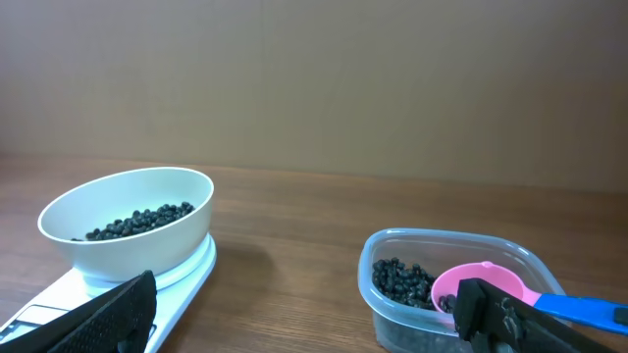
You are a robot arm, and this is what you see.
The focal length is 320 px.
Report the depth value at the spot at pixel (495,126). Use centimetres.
54.9 cm
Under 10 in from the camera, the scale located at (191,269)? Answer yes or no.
no
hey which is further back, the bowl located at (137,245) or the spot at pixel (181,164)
the spot at pixel (181,164)
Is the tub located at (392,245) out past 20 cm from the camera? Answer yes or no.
yes
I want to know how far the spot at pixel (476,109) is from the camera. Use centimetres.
54.5 cm
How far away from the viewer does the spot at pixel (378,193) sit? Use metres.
0.560 m
